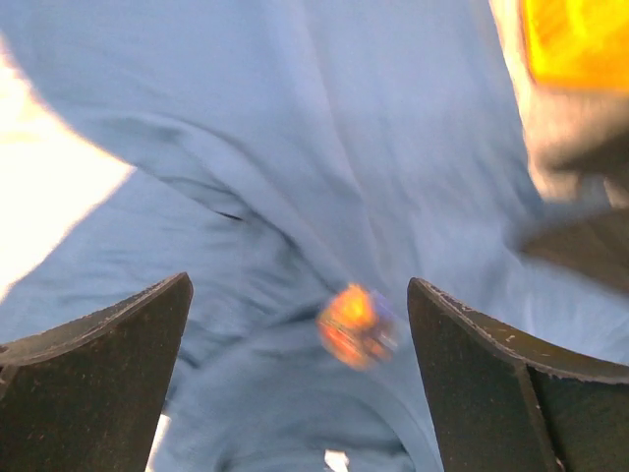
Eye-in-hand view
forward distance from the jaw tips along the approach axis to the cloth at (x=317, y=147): 182 millimeters
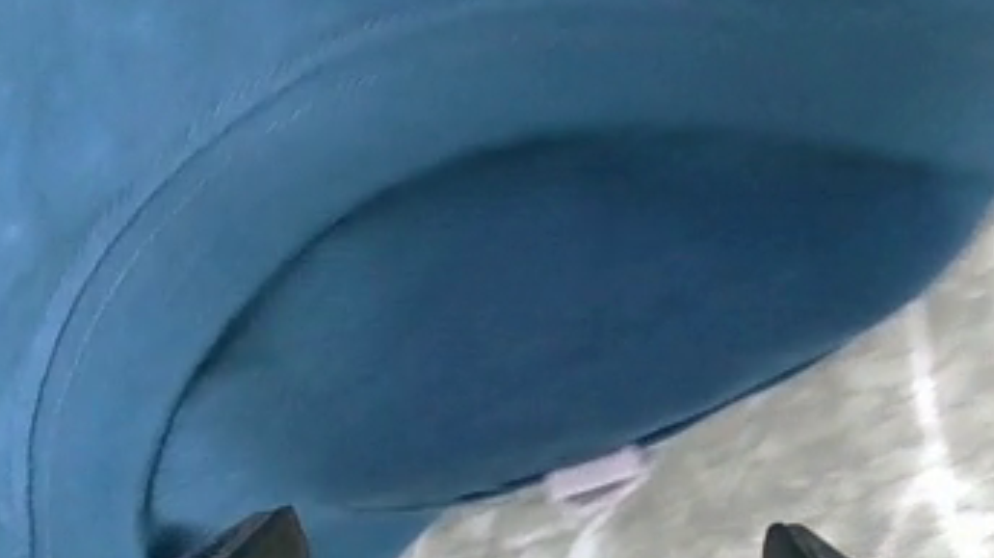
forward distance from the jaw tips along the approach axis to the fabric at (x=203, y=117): 50 millimeters
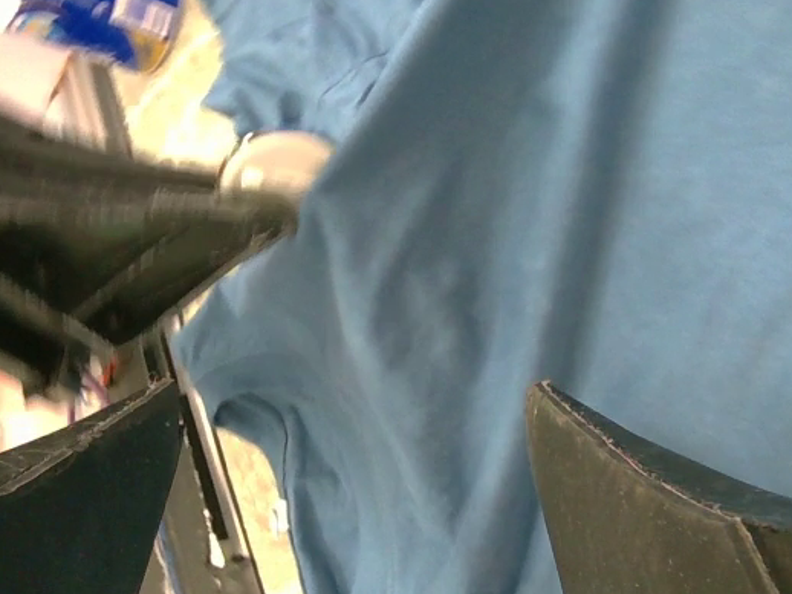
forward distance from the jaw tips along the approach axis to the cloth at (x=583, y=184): 90 millimeters
